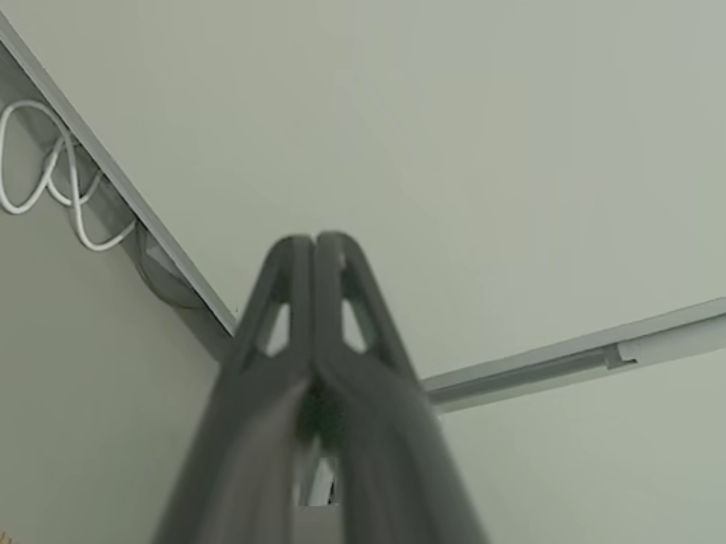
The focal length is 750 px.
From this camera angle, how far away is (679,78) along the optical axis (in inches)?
27.63

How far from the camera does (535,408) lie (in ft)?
3.300

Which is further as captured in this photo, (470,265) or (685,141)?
(470,265)

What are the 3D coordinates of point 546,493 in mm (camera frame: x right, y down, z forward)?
(266, 318, 1113)

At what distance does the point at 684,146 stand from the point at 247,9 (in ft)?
1.495

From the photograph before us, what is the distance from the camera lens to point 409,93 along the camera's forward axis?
2.397 feet

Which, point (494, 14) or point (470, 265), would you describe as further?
point (470, 265)

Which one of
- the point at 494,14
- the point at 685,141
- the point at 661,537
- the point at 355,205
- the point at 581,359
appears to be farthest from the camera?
the point at 661,537

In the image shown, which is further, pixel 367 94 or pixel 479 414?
pixel 479 414

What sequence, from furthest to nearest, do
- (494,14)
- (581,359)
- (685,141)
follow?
(581,359) → (685,141) → (494,14)

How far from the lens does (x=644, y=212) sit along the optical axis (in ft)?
2.630

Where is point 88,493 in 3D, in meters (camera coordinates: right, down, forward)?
(-0.272, 0.219, 0.744)

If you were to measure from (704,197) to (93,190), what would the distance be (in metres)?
0.691

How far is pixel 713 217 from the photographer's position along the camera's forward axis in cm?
79.8

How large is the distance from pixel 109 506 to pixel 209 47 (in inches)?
18.80

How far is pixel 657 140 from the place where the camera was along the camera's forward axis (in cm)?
74.6

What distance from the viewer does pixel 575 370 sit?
96.8 cm

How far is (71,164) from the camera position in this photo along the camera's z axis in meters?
0.843

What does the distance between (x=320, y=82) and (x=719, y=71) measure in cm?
38.1

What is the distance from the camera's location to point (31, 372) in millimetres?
720

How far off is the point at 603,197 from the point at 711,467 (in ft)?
1.554

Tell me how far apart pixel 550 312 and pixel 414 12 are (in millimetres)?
407

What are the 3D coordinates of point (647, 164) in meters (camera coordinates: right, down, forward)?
(0.293, -0.112, 0.763)
